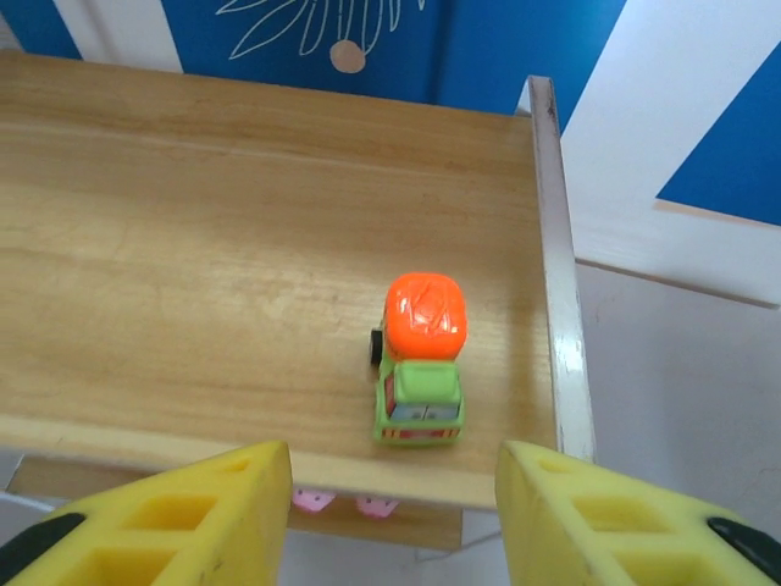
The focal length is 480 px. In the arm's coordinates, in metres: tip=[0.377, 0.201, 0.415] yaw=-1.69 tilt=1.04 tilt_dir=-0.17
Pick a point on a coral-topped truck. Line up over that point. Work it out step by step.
Coral-topped truck: pixel (419, 341)
Spot straight below the gripper: (353, 567)
Error right in the image ≈ 0.010 m
Error up in the image ≈ 0.043 m
Image right, in the arm's axes = (cos(yaw), sin(yaw)) = (cos(-1.69), sin(-1.69)) = (-0.119, -0.993)
Image up, in the arm's axes = (-sin(yaw), cos(yaw)) = (0.993, -0.119)
Move = error right × image right + error up × image up = 0.010 × (-0.119, -0.993) + 0.043 × (0.993, -0.119) = (0.042, -0.015) m
New position = tip + move = (0.377, 0.201) + (0.042, -0.015) = (0.419, 0.186) m
Length of the move = √(0.042² + (-0.015)²) = 0.045 m
Lined up to begin with (within 0.02 m)? 0.045 ≥ 0.02, so no
